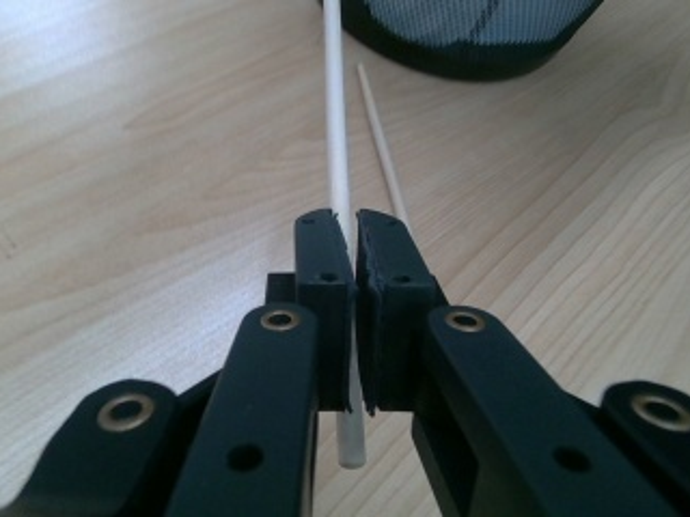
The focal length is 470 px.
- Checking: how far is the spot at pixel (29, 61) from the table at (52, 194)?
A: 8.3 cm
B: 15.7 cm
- A
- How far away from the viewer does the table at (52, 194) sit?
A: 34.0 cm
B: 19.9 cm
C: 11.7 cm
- B
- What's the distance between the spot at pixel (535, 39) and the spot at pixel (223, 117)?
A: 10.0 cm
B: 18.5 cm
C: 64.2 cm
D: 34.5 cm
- B
